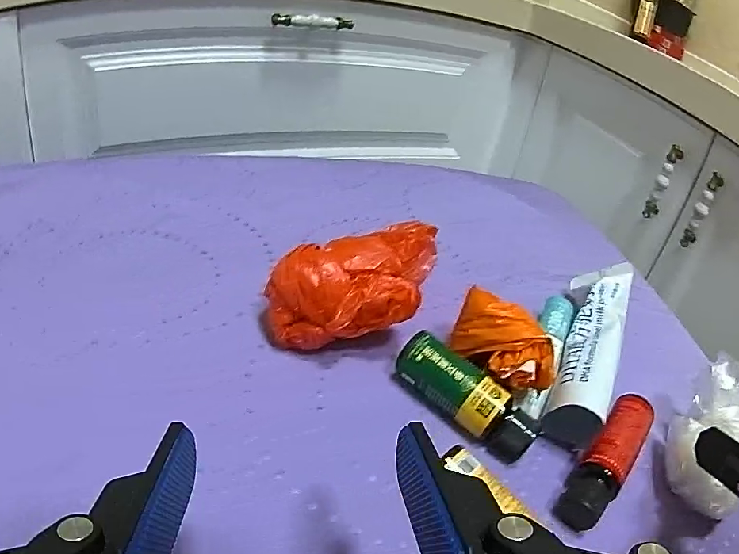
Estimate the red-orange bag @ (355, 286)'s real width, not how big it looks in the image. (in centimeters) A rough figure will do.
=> 4 cm.
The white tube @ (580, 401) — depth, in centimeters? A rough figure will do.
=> 18 cm.
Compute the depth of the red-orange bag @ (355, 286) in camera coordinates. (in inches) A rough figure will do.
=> 8 in.
